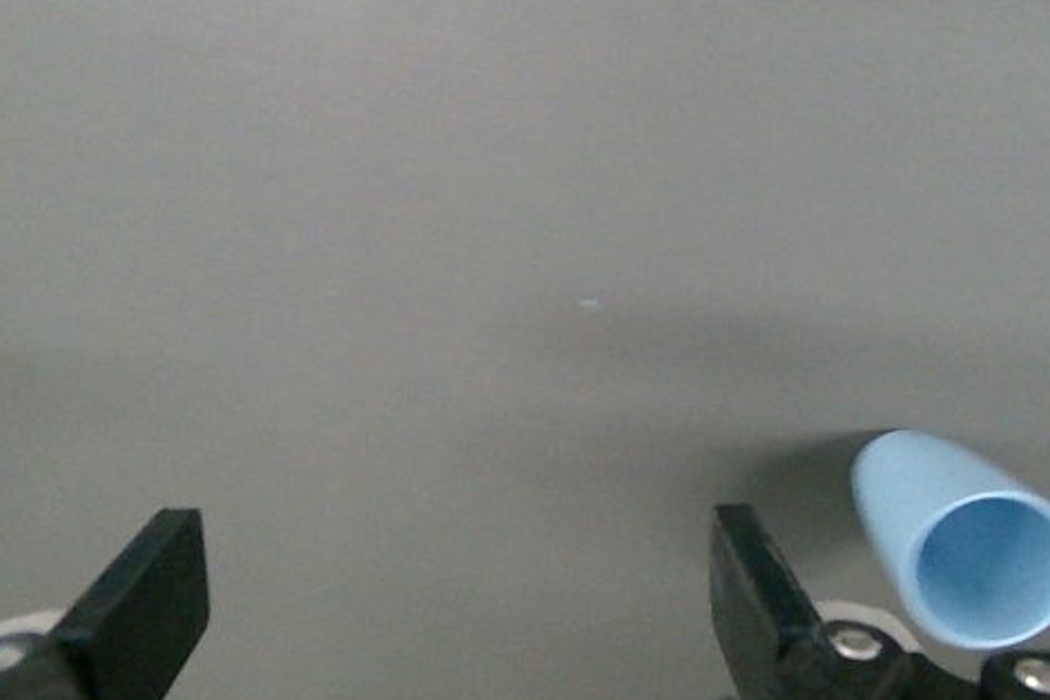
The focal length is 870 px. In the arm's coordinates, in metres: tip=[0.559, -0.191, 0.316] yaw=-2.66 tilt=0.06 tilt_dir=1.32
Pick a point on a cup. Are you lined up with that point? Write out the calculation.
Cup: at (926, 513)
Where the gripper would land: (518, 270)
Gap right in the picture ≈ 0.200 m
Gap up in the picture ≈ -0.110 m
Picture right, in the arm's axes = (cos(yaw), sin(yaw)) = (cos(-2.66), sin(-2.66)) = (-0.886, -0.463)
Picture up, in the arm's axes = (-sin(yaw), cos(yaw)) = (0.463, -0.886)
Move = gap right × picture right + gap up × picture up = 0.200 × (-0.886, -0.463) + (-0.110) × (0.463, -0.886) = (-0.228, 0.005) m
Goal = tip + move = (0.559, -0.191) + (-0.228, 0.005) = (0.331, -0.186) m
Distance to move = √((-0.228)² + 0.005²) = 0.228 m
Lined up (within 0.02 m)? 0.228 ≥ 0.02, so no
